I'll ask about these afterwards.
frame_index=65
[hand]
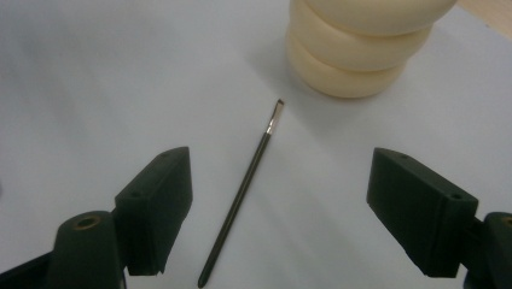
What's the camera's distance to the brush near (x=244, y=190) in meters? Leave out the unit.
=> 0.192
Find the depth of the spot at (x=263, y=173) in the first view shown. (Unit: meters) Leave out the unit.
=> 0.198
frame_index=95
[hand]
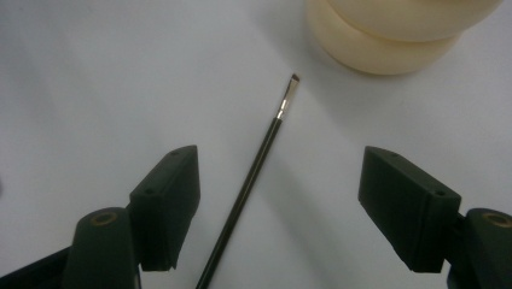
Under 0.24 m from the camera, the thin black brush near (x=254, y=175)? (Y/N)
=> Y.
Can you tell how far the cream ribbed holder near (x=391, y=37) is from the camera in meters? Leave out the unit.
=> 0.139
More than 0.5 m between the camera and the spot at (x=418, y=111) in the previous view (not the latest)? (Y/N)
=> N.
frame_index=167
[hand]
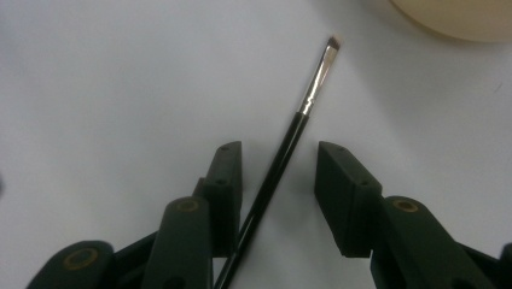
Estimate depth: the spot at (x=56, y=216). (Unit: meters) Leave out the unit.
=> 0.116
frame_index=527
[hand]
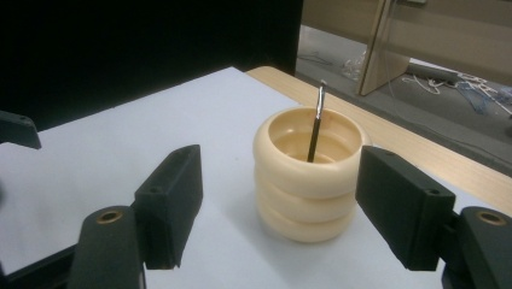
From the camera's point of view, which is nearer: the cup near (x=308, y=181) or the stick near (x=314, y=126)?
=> cup
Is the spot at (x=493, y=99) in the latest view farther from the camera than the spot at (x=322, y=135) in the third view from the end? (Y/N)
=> Y.
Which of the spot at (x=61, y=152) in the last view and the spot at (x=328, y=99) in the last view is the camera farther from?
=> spot at (x=328, y=99) in the last view
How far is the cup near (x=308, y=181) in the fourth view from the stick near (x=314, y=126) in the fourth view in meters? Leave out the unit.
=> 0.073
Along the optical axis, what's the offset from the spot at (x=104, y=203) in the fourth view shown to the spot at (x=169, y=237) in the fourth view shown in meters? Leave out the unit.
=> -0.222
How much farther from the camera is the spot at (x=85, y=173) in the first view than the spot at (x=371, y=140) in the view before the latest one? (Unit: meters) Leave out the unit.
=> 0.081
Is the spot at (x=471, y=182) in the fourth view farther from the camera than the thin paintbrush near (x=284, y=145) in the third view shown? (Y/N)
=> Y.
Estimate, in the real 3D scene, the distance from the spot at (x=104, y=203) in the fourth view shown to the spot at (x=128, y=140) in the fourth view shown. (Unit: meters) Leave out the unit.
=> 0.113
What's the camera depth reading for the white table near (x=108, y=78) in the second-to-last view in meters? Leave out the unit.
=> 0.116
